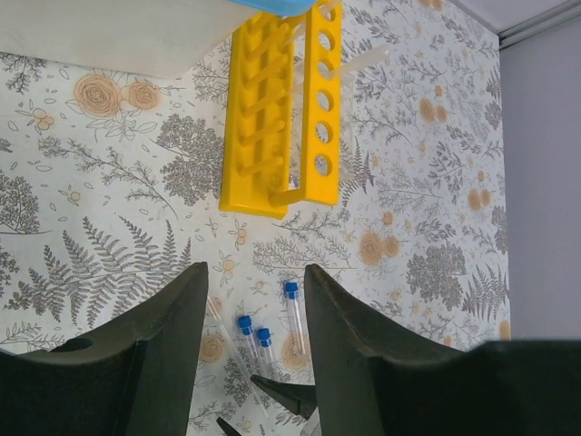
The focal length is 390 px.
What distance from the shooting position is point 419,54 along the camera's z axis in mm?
646

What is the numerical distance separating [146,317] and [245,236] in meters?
0.322

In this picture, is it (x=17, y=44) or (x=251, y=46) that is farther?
(x=251, y=46)

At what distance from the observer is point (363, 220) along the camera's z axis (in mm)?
523

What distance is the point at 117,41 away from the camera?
0.291m

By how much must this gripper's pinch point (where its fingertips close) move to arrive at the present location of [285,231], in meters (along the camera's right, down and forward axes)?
(0.007, -0.006, 0.295)

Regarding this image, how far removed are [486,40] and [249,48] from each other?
59.0 cm

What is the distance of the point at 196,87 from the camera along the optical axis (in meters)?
0.395

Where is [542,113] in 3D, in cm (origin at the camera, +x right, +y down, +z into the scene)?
(49.2, -20.5, 79.7)

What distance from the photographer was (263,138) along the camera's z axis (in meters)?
0.393

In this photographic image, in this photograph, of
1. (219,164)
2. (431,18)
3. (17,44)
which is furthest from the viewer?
(431,18)

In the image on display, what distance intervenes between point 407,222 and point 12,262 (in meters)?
0.484

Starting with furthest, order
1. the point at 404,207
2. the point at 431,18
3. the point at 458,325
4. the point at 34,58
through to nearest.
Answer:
the point at 431,18
the point at 458,325
the point at 404,207
the point at 34,58

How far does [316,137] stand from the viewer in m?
0.362

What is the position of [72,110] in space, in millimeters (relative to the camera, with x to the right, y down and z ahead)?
(-187, -92, 320)

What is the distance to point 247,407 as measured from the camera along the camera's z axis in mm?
390

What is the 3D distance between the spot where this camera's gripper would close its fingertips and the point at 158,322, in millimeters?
65

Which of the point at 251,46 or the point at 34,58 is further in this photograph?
the point at 251,46

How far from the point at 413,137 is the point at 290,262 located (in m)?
0.306

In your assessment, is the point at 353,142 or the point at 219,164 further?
the point at 353,142

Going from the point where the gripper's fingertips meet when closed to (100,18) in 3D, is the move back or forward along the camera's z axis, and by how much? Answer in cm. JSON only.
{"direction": "forward", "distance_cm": 11.3}

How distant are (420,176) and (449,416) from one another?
598mm

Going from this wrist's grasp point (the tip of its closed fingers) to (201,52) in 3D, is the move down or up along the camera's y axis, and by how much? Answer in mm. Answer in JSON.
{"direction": "up", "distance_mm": 162}

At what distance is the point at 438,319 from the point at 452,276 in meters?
0.076

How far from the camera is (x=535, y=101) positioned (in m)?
0.811

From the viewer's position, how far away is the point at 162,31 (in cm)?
28.6

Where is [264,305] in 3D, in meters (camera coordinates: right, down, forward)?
(-0.028, 0.094, 0.416)
